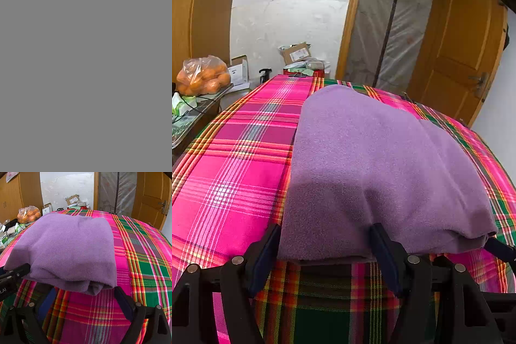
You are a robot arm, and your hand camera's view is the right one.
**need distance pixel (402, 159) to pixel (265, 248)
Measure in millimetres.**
About 124 millimetres

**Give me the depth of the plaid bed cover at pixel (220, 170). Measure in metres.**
About 0.142 metres

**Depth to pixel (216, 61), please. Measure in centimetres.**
About 51.3 centimetres

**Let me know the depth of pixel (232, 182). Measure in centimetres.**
About 13.7 centimetres

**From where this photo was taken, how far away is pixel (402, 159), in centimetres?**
About 14.0 centimetres

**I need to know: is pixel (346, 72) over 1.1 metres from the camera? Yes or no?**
Yes

